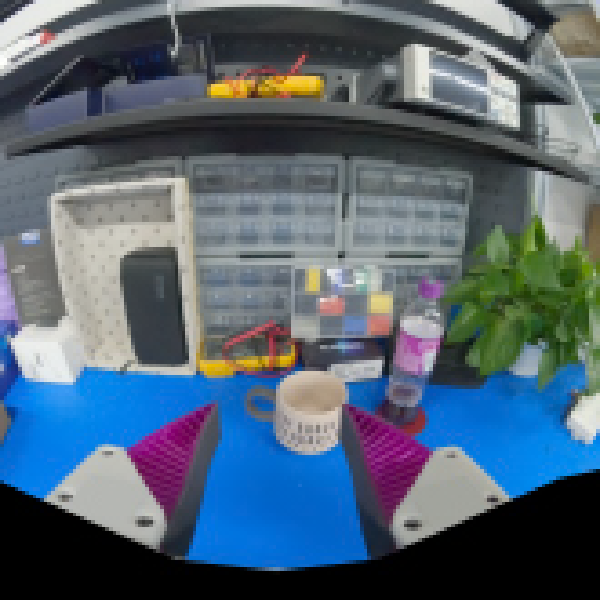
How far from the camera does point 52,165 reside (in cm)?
56.6

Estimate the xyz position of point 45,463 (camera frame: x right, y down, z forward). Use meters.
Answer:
(-0.373, 0.258, 0.305)

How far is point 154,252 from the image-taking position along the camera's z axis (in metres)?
0.488

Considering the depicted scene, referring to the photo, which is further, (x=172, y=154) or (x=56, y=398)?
(x=172, y=154)

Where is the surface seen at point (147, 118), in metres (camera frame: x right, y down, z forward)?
(-0.198, -0.239, 0.334)

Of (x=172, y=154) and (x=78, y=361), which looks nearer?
(x=78, y=361)

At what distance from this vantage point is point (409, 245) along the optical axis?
605 mm

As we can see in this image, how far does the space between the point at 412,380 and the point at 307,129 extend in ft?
1.787

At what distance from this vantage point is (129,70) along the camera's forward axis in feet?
1.395

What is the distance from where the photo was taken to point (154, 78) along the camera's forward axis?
1.535 ft

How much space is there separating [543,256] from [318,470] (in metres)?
0.485

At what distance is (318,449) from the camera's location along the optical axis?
395 millimetres

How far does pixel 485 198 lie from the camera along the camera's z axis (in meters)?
0.752

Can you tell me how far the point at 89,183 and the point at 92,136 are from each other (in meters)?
0.105

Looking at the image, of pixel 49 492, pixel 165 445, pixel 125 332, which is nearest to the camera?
pixel 165 445

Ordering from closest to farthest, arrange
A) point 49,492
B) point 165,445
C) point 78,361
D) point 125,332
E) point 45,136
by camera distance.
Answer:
point 165,445 < point 49,492 < point 45,136 < point 78,361 < point 125,332

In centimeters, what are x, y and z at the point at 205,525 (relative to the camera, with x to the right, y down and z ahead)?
(-10.5, 27.1, 29.3)

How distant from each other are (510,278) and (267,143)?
1.854 ft

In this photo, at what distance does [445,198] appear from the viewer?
572 millimetres

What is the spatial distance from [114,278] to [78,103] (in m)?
0.338

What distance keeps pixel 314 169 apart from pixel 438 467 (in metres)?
0.514

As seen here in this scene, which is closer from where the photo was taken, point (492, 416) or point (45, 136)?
point (45, 136)

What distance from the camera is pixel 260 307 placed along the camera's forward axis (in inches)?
24.65
